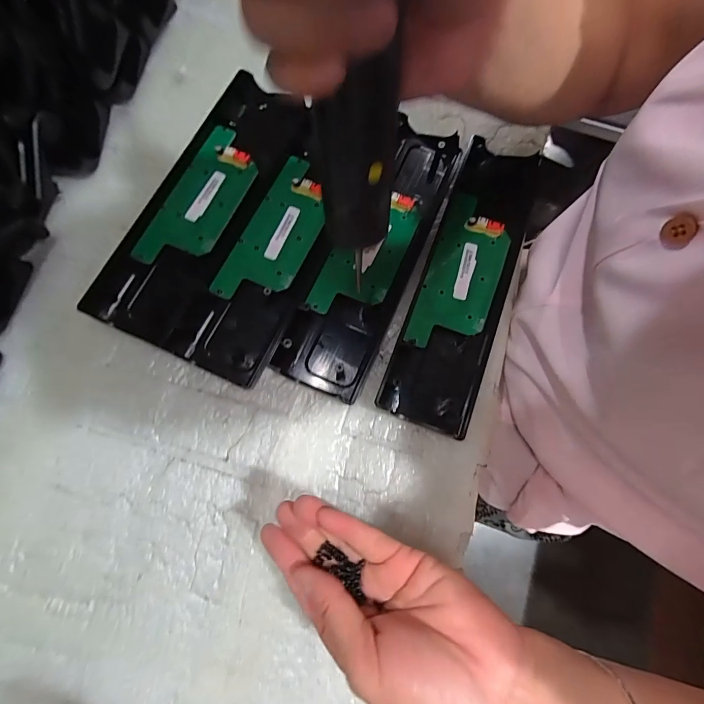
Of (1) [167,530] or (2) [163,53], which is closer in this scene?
(1) [167,530]

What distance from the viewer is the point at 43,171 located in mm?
287

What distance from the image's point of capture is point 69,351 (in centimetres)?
27.1

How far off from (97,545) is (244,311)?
0.606ft

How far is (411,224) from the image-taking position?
0.988ft

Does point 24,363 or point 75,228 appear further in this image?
point 75,228

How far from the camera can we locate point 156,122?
329mm

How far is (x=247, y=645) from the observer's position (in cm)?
23.1

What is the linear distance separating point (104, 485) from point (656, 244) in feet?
1.124

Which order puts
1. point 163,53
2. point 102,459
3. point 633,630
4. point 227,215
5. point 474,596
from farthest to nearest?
point 633,630, point 163,53, point 227,215, point 102,459, point 474,596

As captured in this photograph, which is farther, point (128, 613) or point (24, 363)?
point (24, 363)

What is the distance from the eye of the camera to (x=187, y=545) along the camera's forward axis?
9.64 inches

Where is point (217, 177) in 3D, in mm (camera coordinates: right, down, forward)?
(-111, -144, 303)

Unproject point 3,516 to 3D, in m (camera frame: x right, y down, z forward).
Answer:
(-0.231, 0.109, 0.243)

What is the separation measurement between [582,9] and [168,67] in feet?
1.105

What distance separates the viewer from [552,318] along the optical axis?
0.809 feet

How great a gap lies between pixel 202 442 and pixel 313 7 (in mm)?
245

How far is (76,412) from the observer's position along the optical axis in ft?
0.862

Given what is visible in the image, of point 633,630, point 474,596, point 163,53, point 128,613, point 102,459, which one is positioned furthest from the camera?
point 633,630

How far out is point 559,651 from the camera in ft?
0.584

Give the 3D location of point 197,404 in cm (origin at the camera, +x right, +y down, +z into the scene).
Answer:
(-11.3, 3.8, 26.8)

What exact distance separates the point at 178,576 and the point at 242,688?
7.7cm

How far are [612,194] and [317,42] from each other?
157mm
